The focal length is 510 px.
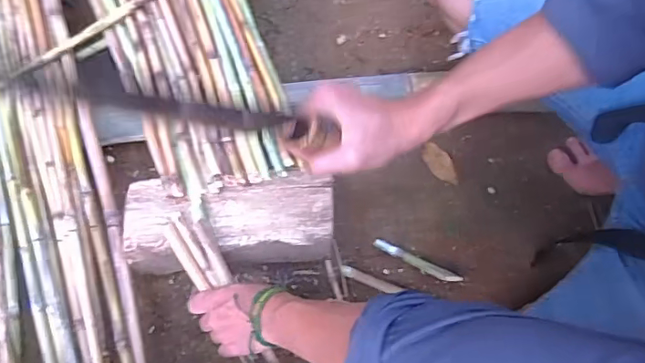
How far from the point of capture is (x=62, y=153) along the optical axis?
0.710 metres

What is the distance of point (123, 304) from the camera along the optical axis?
0.640 metres

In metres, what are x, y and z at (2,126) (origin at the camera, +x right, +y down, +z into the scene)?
(-0.460, -0.079, 0.752)

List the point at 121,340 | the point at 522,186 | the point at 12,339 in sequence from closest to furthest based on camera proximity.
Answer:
the point at 121,340 < the point at 12,339 < the point at 522,186

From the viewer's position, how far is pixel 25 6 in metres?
0.796

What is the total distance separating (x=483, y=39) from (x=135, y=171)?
0.536m

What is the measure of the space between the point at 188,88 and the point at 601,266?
0.526 m

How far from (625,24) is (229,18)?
496 millimetres

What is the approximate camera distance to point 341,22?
2.812ft

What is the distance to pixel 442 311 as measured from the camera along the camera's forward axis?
0.371 meters

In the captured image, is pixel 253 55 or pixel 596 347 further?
pixel 253 55

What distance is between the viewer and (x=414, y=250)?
76.1 centimetres

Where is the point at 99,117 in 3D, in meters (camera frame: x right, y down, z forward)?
(-0.324, -0.094, 0.758)

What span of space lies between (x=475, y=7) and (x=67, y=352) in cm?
65.0

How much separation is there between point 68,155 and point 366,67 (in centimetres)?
46.7

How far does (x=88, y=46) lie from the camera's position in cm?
76.0

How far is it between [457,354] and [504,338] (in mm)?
33

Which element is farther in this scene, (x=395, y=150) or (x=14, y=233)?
(x=14, y=233)

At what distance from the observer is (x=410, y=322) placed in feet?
1.225

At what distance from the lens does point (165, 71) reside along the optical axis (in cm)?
69.7

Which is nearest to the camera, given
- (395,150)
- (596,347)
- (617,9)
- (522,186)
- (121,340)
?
(596,347)

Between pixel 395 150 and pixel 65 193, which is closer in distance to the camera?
pixel 395 150

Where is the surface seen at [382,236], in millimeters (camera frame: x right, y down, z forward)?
(91, 83, 764)
